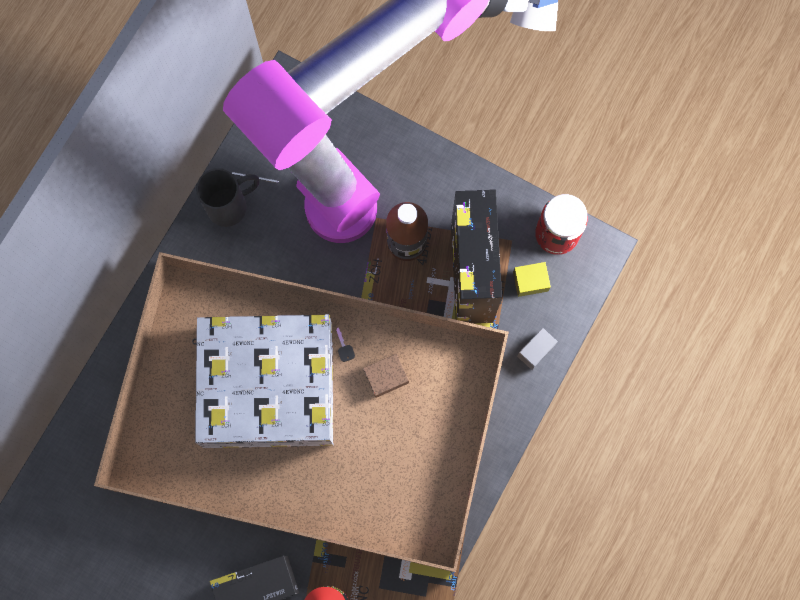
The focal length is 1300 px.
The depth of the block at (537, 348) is 2.2 m.
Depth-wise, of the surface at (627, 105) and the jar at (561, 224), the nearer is the jar at (561, 224).
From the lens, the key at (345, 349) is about 2.2 m away.
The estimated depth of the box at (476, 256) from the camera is 2.0 m.
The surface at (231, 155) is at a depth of 2.3 m.
